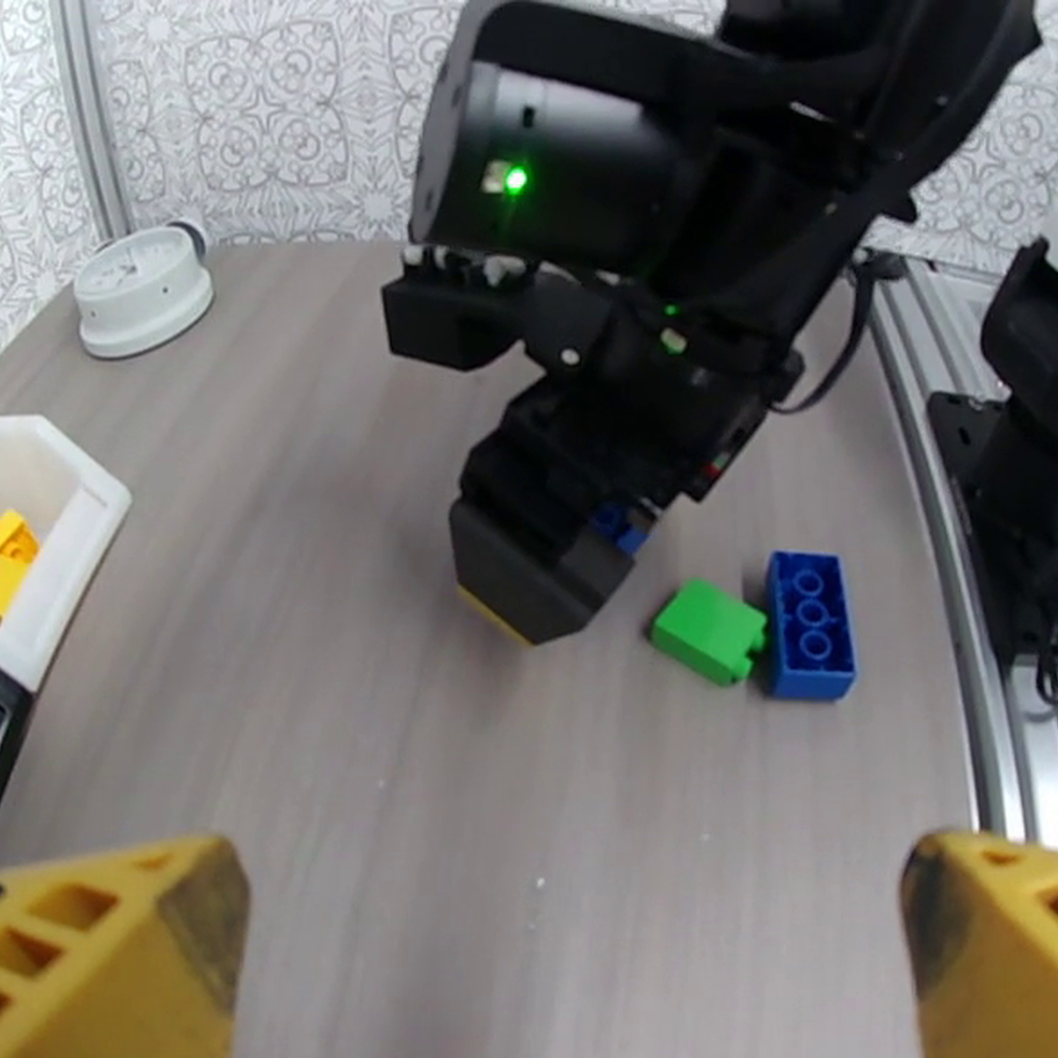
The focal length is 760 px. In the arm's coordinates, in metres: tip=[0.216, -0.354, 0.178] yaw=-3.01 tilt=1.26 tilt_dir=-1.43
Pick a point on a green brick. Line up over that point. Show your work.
Green brick: at (708, 632)
Going straight down, the gripper lands at: (572, 1024)
Offset right in the picture: about 0.056 m
Offset up in the picture: about 0.152 m
Picture right, in the arm's axes = (cos(yaw), sin(yaw)) = (cos(-3.01), sin(-3.01)) = (-0.991, -0.131)
Picture up, in the arm's axes = (-sin(yaw), cos(yaw)) = (0.131, -0.991)
Move = offset right * picture right + offset up * picture up = 0.056 * (-0.991, -0.131) + 0.152 * (0.131, -0.991) = (-0.036, -0.158) m
Goal = tip + move = (0.216, -0.354) + (-0.036, -0.158) = (0.180, -0.512) m
Distance to move = sqrt((-0.036)^2 + (-0.158)^2) = 0.162 m
Lined up before moving (within 0.02 m)? 0.162 >= 0.02, so no
